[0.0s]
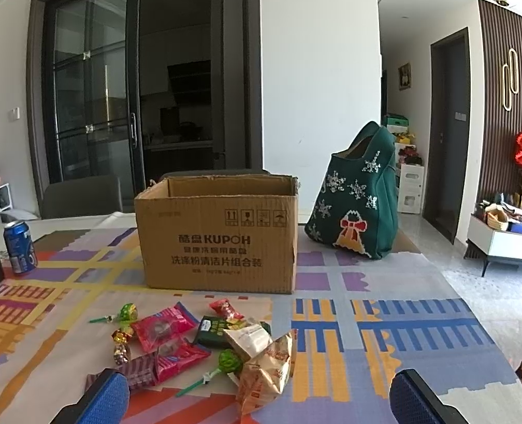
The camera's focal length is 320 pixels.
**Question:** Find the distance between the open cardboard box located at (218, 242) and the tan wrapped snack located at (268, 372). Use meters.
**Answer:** 0.227 metres

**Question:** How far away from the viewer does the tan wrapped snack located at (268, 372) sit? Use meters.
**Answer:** 0.241 metres

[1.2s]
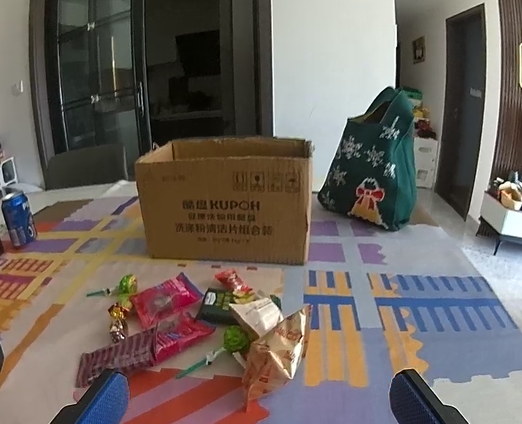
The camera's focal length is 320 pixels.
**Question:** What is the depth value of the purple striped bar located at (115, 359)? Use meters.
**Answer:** 0.249 metres

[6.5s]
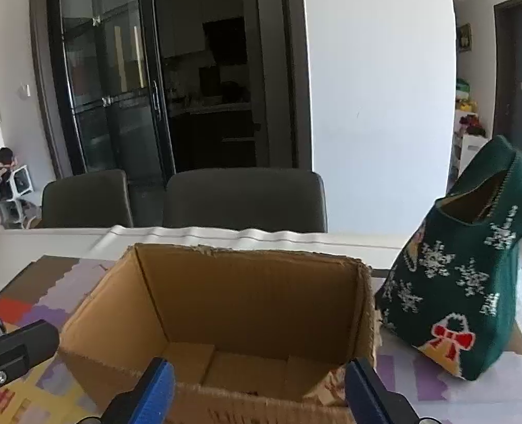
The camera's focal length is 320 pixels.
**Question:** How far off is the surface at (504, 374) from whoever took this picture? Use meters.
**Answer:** 0.269 metres

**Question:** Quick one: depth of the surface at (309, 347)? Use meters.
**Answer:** 0.316 metres

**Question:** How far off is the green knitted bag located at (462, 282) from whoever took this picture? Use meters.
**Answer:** 0.265 metres

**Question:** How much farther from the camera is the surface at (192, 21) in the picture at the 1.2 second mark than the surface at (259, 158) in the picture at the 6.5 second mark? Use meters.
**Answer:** 1.419 metres

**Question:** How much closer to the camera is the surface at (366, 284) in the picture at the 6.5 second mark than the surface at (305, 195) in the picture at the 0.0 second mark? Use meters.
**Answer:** 1.435 metres

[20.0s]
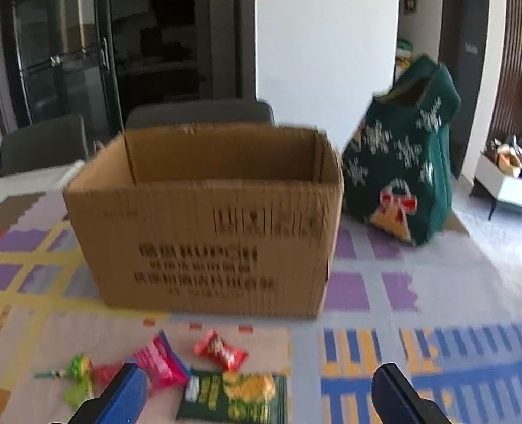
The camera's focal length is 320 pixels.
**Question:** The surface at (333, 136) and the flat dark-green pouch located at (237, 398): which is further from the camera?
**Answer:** the surface at (333, 136)

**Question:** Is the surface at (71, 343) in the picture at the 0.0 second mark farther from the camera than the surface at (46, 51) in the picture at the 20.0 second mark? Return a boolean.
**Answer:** false

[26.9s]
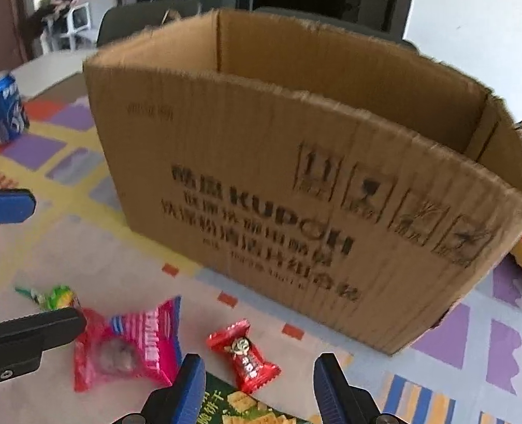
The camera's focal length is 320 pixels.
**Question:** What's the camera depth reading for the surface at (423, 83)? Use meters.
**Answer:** 0.199 metres

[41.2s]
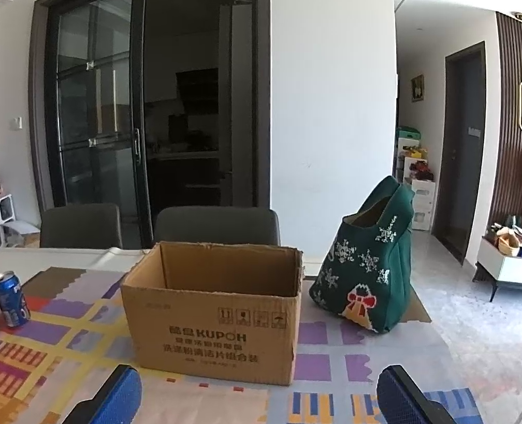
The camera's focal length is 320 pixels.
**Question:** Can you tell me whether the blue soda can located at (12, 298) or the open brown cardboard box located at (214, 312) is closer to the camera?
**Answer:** the open brown cardboard box

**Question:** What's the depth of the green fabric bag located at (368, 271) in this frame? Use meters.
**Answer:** 0.492 metres

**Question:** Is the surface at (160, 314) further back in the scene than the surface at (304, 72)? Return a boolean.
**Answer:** false

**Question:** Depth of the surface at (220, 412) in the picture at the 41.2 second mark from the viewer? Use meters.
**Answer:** 0.344 metres

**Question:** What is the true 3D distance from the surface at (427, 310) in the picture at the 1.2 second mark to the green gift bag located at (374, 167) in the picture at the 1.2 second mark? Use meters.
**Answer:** 0.267 metres

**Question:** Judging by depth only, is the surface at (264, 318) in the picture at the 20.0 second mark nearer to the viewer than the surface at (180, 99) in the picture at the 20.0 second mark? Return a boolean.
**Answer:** true

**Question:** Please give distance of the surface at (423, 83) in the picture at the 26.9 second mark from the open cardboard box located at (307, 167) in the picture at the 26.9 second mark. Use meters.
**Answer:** 0.147 metres

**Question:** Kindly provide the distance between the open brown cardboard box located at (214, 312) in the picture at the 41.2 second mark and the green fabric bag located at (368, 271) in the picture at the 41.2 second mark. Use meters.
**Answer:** 0.266 metres

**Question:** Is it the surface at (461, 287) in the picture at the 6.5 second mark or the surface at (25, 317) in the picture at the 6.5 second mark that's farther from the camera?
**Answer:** the surface at (25, 317) in the picture at the 6.5 second mark

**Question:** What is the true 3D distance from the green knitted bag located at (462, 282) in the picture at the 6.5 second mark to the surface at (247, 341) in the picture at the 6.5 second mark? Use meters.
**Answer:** 0.241 metres

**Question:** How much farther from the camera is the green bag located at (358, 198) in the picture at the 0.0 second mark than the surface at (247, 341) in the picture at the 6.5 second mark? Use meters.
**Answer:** 0.227 metres

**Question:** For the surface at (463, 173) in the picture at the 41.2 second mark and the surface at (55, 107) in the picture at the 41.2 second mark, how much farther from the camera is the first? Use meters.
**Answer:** 1.194 metres

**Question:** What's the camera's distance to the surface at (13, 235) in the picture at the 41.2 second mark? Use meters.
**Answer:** 1.705 metres

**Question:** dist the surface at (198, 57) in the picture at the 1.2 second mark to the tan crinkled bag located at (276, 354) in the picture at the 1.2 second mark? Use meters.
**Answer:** 3.858 metres

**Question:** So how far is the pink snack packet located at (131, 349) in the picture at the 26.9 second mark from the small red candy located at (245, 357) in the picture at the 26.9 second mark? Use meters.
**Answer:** 0.067 metres

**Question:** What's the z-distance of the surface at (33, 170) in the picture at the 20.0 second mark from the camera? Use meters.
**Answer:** 0.816 metres

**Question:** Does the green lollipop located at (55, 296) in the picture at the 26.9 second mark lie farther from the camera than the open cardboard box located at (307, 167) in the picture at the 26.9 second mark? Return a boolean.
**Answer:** true

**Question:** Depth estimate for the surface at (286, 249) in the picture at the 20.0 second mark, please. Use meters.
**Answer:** 0.250 metres

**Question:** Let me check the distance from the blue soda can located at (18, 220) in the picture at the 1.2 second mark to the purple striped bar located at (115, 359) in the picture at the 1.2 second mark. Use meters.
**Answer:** 0.455 metres

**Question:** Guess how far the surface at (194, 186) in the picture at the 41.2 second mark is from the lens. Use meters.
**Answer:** 3.662 metres

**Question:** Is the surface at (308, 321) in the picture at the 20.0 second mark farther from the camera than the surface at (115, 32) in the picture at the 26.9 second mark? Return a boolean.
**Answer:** false

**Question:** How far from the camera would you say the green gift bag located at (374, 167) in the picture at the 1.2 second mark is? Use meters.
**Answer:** 0.517 metres

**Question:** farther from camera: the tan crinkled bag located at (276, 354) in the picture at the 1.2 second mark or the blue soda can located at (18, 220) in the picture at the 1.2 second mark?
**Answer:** the blue soda can

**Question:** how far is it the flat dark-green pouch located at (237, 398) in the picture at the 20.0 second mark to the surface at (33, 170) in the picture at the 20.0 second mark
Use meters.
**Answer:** 0.963 metres

